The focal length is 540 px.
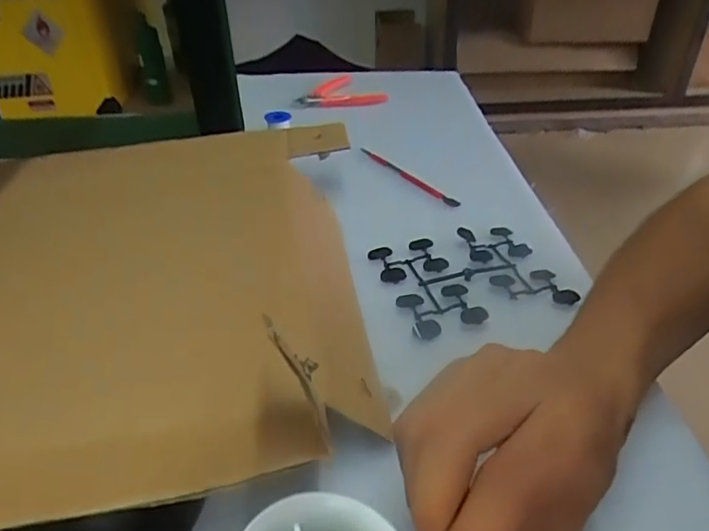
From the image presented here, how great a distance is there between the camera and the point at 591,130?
7.448 feet

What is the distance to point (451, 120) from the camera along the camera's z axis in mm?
903

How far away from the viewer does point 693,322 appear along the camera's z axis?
1.013ft

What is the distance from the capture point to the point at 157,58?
6.378 feet

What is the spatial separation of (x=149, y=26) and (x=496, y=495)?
1.797m

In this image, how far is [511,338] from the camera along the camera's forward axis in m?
0.364

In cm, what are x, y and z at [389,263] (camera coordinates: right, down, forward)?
(2.7, -0.2, 41.2)

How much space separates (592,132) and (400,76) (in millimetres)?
1863

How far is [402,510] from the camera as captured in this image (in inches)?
10.65

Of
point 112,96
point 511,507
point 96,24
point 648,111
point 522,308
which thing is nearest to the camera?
point 511,507

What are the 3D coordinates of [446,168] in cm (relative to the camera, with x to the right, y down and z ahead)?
(17.1, -18.0, 101.3)

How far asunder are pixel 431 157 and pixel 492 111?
4.299 ft

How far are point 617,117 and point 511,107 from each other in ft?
1.576

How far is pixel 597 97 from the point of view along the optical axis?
227.1cm

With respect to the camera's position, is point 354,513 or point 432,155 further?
point 432,155

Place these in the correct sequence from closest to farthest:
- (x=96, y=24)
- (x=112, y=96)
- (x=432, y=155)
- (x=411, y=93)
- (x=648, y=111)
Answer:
(x=411, y=93)
(x=432, y=155)
(x=96, y=24)
(x=112, y=96)
(x=648, y=111)

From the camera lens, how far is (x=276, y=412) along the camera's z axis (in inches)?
9.60

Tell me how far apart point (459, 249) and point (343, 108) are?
31.3cm

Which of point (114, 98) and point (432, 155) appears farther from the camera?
point (114, 98)

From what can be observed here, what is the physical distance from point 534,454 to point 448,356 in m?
0.182

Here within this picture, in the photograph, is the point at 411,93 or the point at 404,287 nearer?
the point at 404,287

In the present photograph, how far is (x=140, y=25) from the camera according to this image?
1575 millimetres

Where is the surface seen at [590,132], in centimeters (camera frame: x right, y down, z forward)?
(98.7, -55.7, 227.2)
